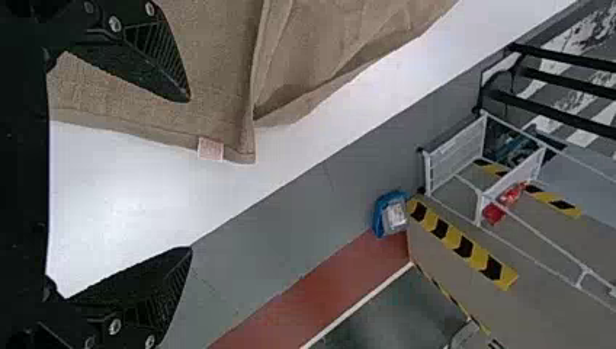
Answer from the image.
real distance the spot at (295, 211) to the spot at (21, 215) = 1.62 m.
dist the spot at (546, 101) to the spot at (499, 285) = 1.75 m.
the spot at (295, 211) camera distance = 1.70 m.
measured depth of the spot at (546, 101) = 2.61 m.
